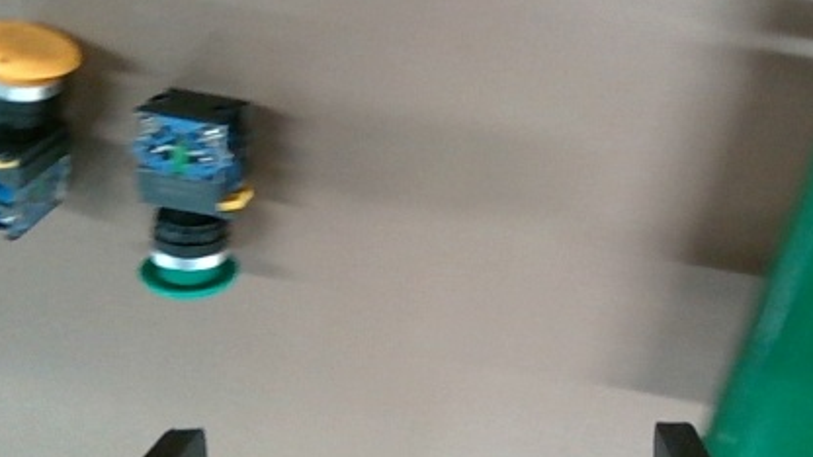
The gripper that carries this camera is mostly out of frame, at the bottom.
Q: Relative to the gripper, how far over to the left or right is the orange-yellow button at [10, 51]?
A: 16 cm to the left
Q: What's the approach-axis offset to the orange-yellow button at [10, 51] from the fingertips?
A: roughly 11 cm
